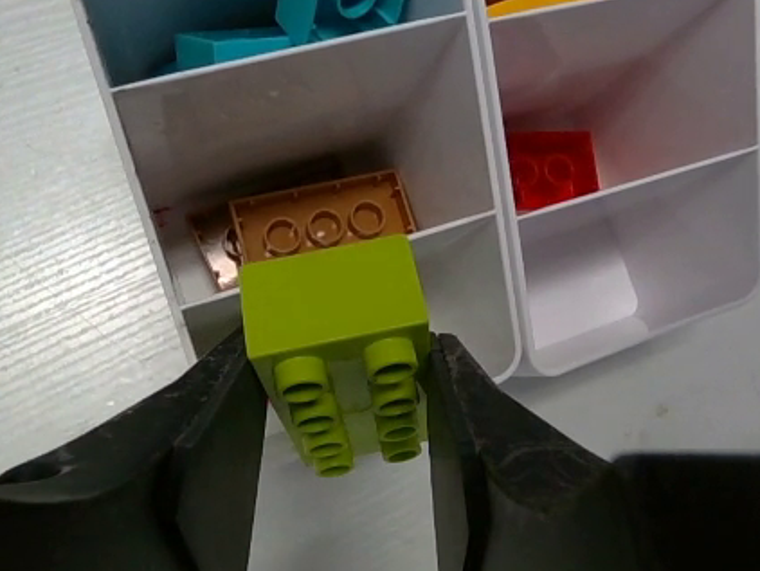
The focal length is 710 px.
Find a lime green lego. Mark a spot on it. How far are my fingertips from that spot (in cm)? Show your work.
Where the fingertips would meet: pixel (348, 347), depth ≈ 14.9 cm
Lime green lego: pixel (337, 332), depth ≈ 12.2 cm
Forward = object depth - fingertip depth = 12.2 - 14.9 = -2.7 cm
Right of the fingertips ≈ -0.1 cm
Down from the fingertips ≈ -0.6 cm
Distance = √(forward² + right² + down²) = √((-2.7)² + (-0.1)² + (-0.6)²) = 2.8 cm
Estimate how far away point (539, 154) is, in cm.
28.7
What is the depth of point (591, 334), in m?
0.294
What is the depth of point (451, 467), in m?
0.098
